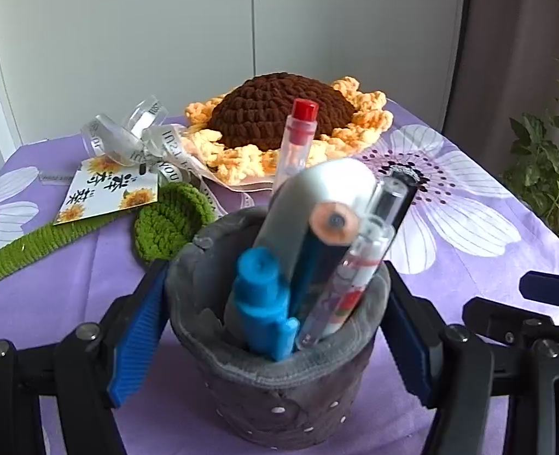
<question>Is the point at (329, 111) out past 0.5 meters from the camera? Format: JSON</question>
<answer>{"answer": false}</answer>
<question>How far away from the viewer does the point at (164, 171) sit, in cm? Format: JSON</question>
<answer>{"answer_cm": 25.8}</answer>
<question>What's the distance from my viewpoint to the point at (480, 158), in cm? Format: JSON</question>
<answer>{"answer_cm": 78.5}</answer>
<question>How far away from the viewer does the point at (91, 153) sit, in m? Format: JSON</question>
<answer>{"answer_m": 0.294}</answer>
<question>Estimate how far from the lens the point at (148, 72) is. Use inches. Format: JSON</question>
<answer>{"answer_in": 21.2}</answer>
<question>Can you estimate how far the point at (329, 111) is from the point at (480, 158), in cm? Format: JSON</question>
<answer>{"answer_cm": 72.7}</answer>
